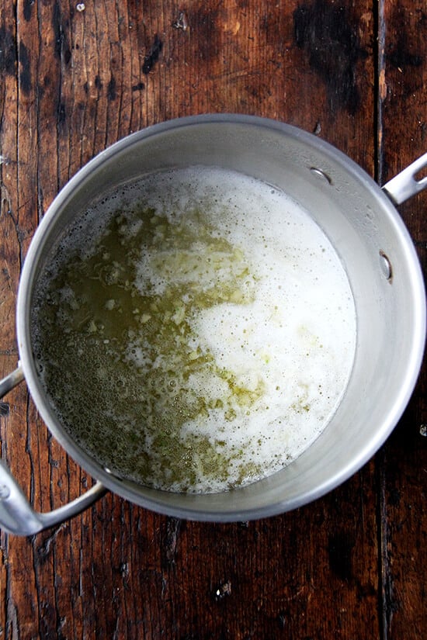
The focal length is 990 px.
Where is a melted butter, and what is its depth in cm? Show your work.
Location: (193, 332)
Edge pixels: (144, 483), (242, 176)
Size in the image = √((242 - 144)² + (483 - 176)²) = 322 px
Physical size ≈ 19.5 cm
Distance = focal length · physical size / size in the image = 990 · 19.5 / 322 = 60.0 cm
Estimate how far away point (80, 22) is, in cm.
61.2
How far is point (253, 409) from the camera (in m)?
0.60
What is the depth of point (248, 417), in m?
0.60
